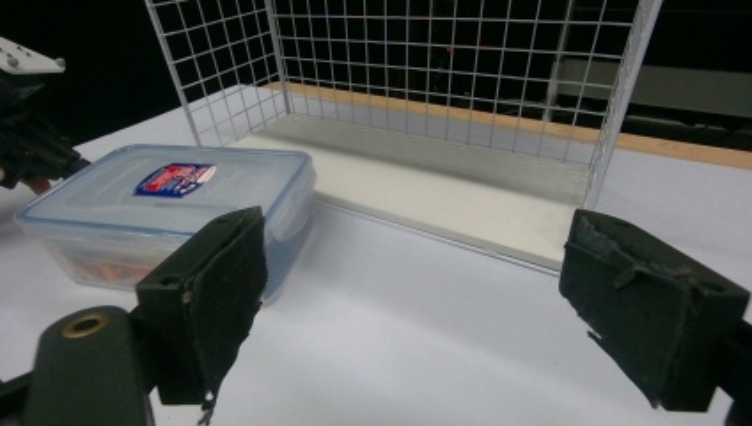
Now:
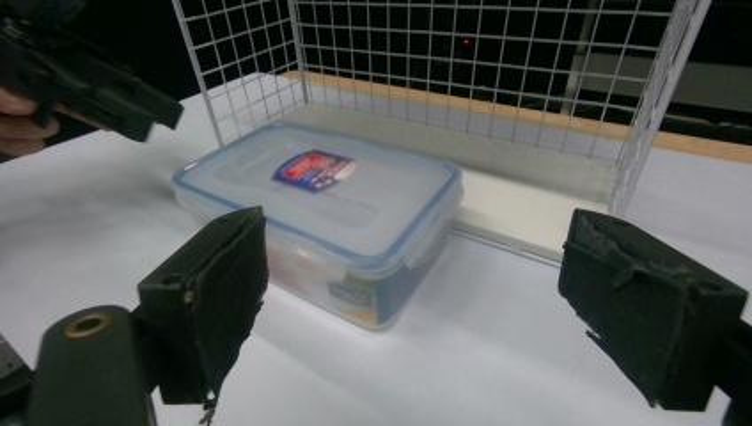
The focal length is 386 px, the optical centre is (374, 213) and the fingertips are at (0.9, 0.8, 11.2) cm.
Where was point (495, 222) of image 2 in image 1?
[471, 226]
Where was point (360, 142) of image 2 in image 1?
[341, 153]
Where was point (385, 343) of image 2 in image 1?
[367, 344]
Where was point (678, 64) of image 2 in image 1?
[633, 72]
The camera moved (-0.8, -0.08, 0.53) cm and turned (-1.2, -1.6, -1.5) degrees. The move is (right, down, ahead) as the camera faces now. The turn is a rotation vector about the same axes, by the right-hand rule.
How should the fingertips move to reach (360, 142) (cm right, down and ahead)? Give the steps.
In image 1: (341, 153)
Lens distortion: small
With the camera's turn undone = (341, 153) rotated by (1.2, 1.6, 1.5) degrees = (353, 144)
Disparity in x = 353 − 360 = -7 px, too small to triangulate
Depth ≈ 31.3 cm
Right of the camera = (x − centre x) × depth ÷ focal length = (360 − 374) × 31.3 ÷ 386 = -1.1 cm
Down from the camera = (y − centre y) × depth ÷ focal length = (142 − 213) × 31.3 ÷ 386 = -5.8 cm
From the fingertips = (right, down, depth) − fingertips = (-1.1, -5.8, 31.3) − (0.9, 0.8, 11.2) = (-2.0, -6.6, 20.1) cm
Between the fingers? no
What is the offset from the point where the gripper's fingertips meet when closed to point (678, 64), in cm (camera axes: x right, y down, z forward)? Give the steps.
In image 1: (633, 72)
Lens distortion: small
With the camera's turn undone = (633, 72) rotated by (1.2, 1.6, 1.5) degrees = (655, 67)
Disparity in x = 655 − 678 = -23 px
Pixels from centre = 655 − 374 = 281 px
Depth = (focal length × move right − pixels from centre × move ahead) ÷ disparity = (386 × (-0.8) − 281 × 0.53) ÷ (-23) = (-308.8 − 148.93) ÷ (-23) = -457.73 ÷ (-23) = 19.9 cm
Right of the camera ≈ 15.8 cm
Down from the camera ≈ -7.8 cm
From the fingertips = (right, down, depth) − fingertips = (15.8, -7.8, 19.9) − (0.9, 0.8, 11.2) = (14.9, -8.6, 8.7) cm
Between the fingers? no
